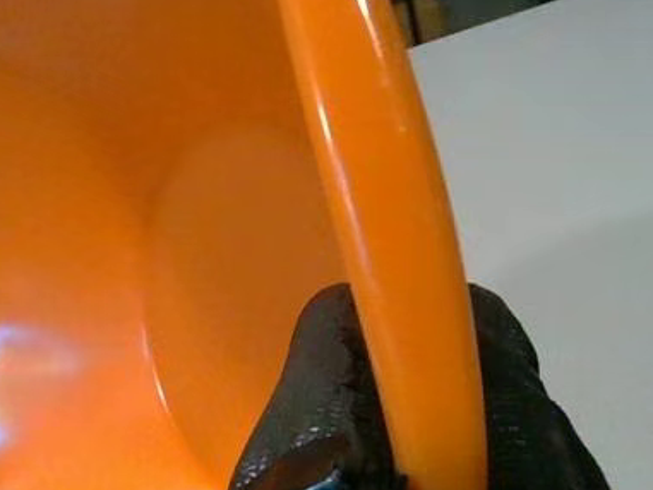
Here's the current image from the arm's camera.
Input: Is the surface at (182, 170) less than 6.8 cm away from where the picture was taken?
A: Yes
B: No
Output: B
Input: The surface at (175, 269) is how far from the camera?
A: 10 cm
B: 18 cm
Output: B
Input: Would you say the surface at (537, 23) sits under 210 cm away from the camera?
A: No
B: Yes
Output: B
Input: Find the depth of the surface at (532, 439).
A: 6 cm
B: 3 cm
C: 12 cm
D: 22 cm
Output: A
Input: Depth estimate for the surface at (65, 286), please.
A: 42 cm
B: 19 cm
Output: B
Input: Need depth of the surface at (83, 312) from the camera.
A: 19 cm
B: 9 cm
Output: A
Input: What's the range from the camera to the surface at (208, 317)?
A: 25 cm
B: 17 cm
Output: B
